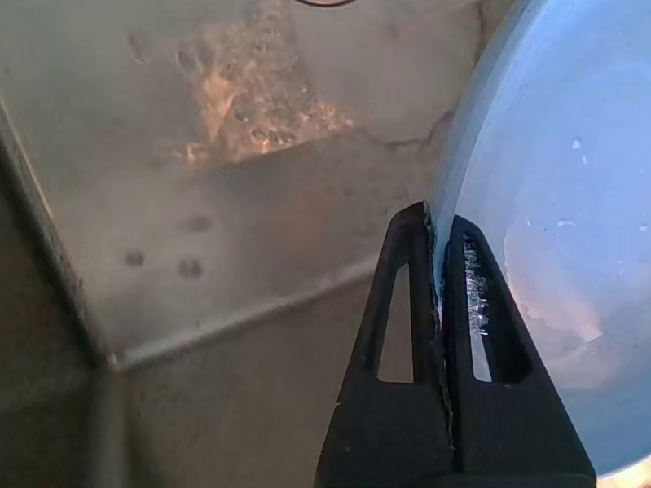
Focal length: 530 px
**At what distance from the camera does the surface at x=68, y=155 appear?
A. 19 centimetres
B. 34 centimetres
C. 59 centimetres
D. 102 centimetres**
B

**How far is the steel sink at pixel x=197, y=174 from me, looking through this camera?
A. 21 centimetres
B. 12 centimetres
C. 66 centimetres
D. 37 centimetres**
D

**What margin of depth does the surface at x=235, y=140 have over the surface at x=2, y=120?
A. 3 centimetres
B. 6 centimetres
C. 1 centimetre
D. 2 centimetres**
B

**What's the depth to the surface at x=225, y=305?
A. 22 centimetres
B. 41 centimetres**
B

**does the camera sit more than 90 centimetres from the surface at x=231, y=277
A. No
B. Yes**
A

